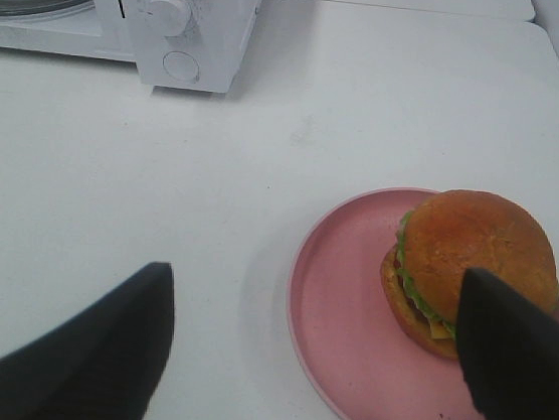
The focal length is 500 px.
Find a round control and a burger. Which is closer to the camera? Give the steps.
Round control: at (168, 9), depth ≈ 44.3 cm
Burger: at (460, 229), depth ≈ 32.3 cm
Depths: 32.3 < 44.3
Closer to the camera: burger
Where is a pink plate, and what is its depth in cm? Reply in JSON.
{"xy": [378, 380], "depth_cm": 34.4}
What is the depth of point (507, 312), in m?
0.099
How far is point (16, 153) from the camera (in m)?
0.474
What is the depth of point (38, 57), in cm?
57.2
